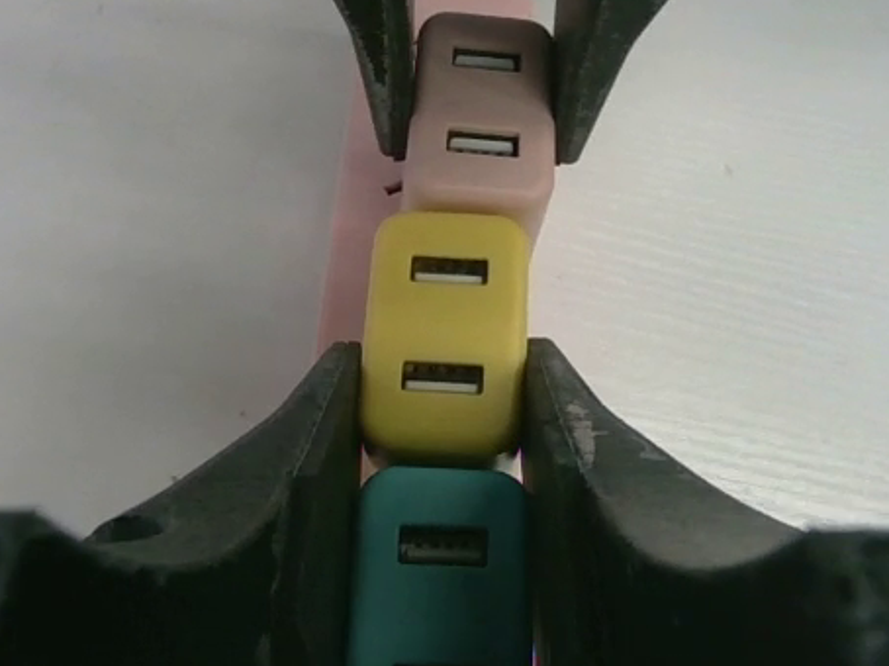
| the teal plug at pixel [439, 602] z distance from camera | 11.4 centimetres |
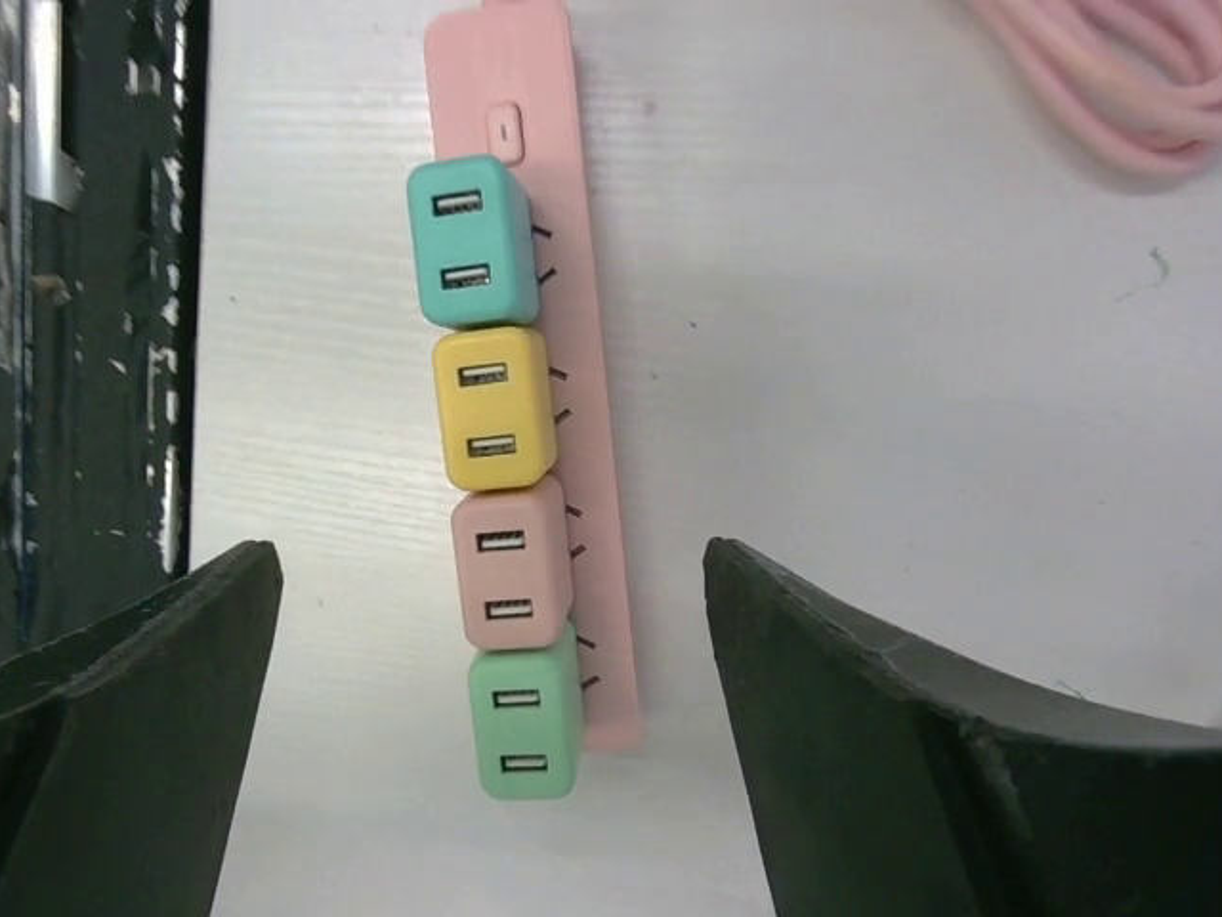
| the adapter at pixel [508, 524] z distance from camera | 20.9 centimetres |
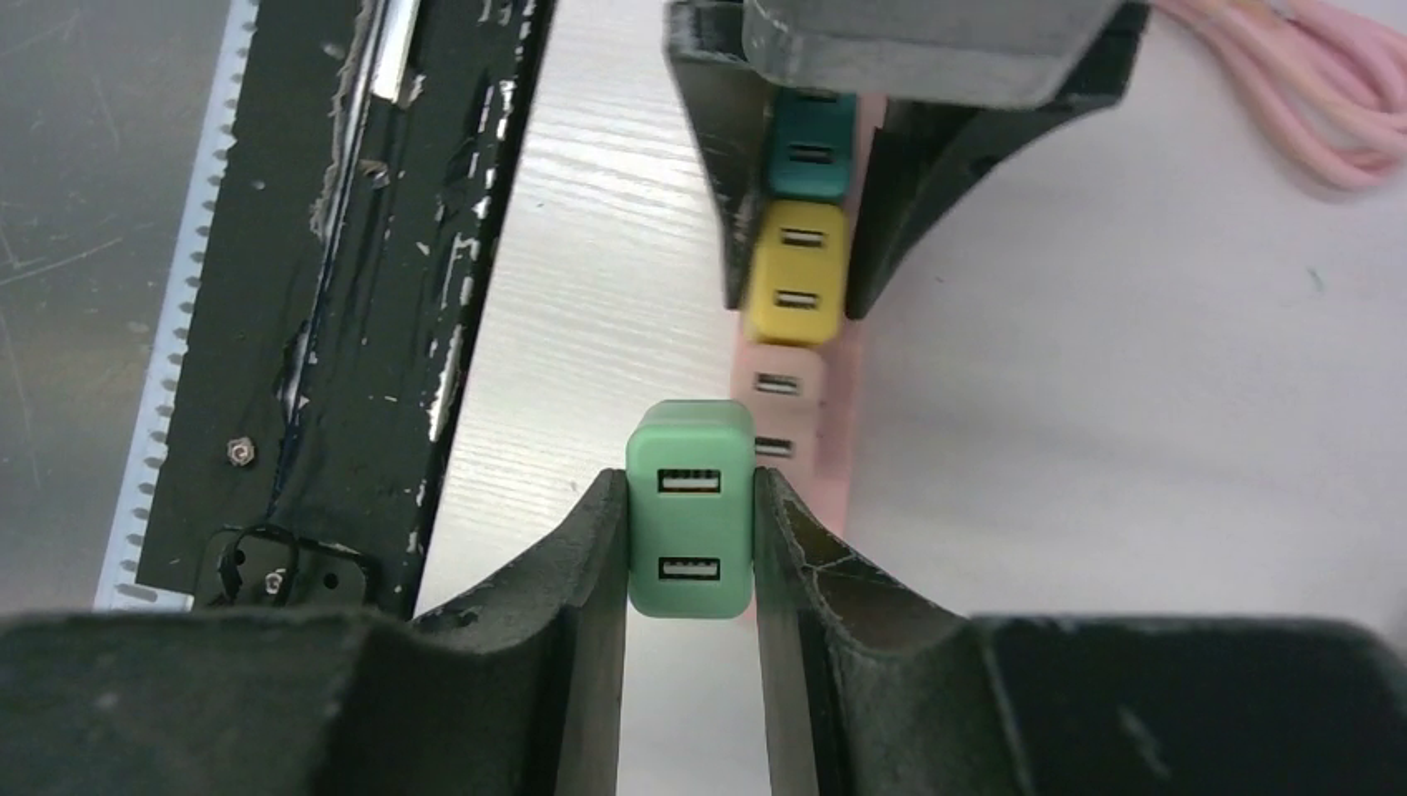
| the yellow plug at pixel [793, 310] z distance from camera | 20.4 centimetres |
